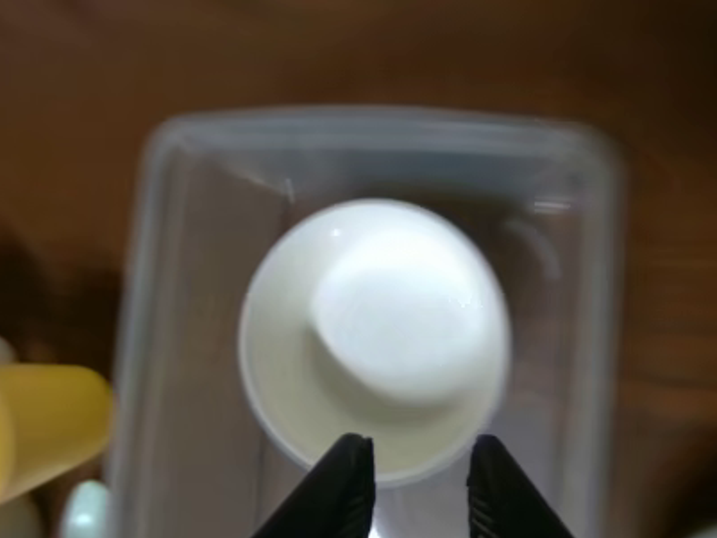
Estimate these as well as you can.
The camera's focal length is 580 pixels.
Input: Now find how far the spot at (81,320) is from the spot at (29,422). Measure in cm. Reply in plain English.
Output: From the spot at (29,422) to the spot at (81,320) it is 9.4 cm.
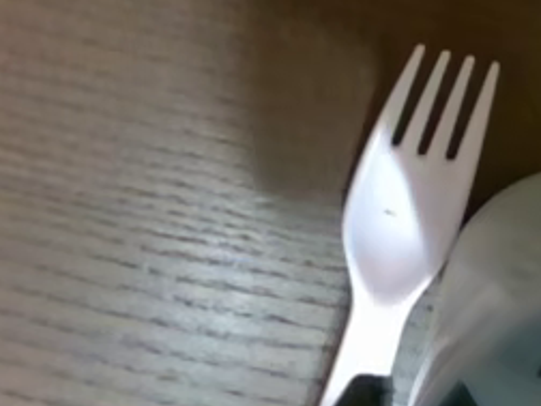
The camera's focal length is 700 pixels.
Input: Now find how far the spot at (310,314) is from the spot at (303,297). Measure in cm. Reply in plain English.
Output: From the spot at (303,297) to the spot at (310,314) it is 0.5 cm.
